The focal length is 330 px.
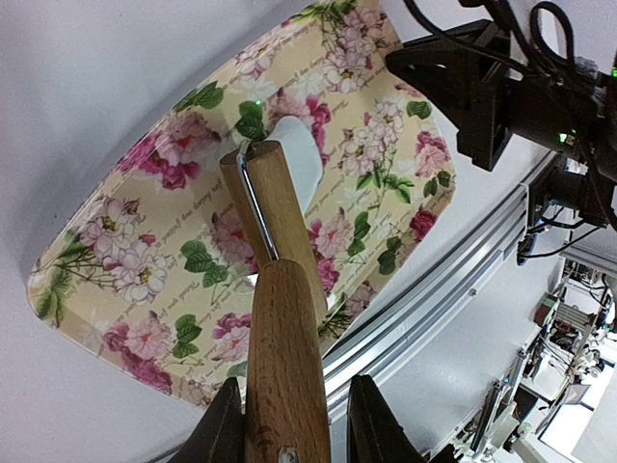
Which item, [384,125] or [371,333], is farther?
[371,333]

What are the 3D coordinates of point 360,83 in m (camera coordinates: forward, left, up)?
(0.221, -0.043, 0.103)

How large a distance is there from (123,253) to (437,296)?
1.026 ft

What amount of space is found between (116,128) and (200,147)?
0.163 feet

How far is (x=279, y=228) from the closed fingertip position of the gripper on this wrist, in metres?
0.08

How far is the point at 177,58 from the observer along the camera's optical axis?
0.520 ft

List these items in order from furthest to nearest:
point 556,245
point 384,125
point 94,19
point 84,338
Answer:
1. point 556,245
2. point 384,125
3. point 84,338
4. point 94,19

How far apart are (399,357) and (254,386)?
28.8 centimetres

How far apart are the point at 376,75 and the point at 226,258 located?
172 mm

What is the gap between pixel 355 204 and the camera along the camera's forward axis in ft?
0.81

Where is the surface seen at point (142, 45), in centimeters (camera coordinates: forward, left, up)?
(14.6, 8.6, 9.8)

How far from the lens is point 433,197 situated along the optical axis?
297mm

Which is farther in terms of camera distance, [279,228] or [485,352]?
[485,352]

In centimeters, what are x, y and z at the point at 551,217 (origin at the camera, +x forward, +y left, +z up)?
(49.0, -46.9, 1.5)

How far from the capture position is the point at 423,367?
38.6 cm

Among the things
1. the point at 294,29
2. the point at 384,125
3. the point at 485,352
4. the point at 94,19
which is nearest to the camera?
the point at 94,19

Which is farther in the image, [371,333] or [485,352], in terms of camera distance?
[485,352]

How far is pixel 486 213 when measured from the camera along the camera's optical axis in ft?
1.23

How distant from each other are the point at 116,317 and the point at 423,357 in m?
0.35

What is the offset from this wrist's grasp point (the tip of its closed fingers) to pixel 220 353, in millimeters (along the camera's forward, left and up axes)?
(129, 59, -42)

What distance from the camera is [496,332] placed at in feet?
1.67

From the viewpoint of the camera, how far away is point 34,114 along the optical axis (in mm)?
126

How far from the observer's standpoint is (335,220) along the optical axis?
0.24 metres

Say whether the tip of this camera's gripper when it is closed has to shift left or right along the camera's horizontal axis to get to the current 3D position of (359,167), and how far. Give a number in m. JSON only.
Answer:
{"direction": "right", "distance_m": 0.043}

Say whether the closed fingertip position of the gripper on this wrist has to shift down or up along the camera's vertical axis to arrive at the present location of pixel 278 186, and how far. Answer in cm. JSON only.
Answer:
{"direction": "up", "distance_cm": 6.9}

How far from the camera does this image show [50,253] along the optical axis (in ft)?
0.47

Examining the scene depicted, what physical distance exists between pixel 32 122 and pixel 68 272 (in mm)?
86
